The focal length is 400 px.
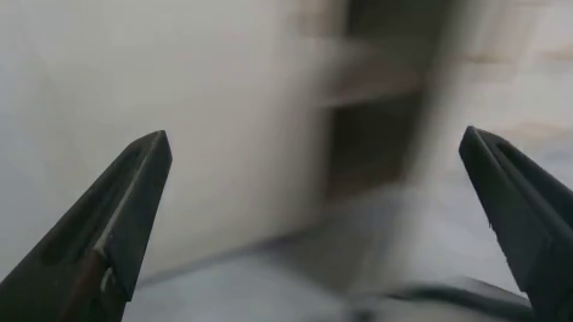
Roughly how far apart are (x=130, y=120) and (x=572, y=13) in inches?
32.66

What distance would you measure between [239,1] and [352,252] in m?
0.648

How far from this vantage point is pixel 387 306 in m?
0.854

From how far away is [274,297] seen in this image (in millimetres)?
849

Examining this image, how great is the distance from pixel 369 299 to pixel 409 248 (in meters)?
0.173

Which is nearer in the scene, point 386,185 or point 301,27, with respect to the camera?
point 301,27

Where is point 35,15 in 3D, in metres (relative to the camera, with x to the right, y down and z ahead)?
(-0.250, -0.146, 0.395)

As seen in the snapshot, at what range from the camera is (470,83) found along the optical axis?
2.495 ft

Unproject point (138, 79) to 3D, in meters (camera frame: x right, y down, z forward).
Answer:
(-0.180, -0.099, 0.484)

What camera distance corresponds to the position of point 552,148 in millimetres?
1139

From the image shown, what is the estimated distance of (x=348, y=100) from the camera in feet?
2.204

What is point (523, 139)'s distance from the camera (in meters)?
1.010

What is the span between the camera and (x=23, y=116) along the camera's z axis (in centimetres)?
45.5

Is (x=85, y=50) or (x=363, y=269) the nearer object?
(x=85, y=50)

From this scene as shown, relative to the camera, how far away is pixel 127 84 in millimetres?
482

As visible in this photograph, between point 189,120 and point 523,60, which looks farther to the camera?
point 523,60

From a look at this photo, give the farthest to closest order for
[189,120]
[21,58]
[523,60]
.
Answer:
1. [523,60]
2. [189,120]
3. [21,58]

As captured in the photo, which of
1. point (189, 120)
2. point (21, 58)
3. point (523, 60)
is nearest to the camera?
point (21, 58)

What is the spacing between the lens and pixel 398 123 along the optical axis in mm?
768

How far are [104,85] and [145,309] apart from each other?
524 millimetres

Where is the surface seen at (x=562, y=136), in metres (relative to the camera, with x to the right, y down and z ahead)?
(0.783, -0.069, 1.113)

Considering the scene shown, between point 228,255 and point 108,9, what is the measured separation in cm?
58.3

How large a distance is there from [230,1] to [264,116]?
0.616 ft
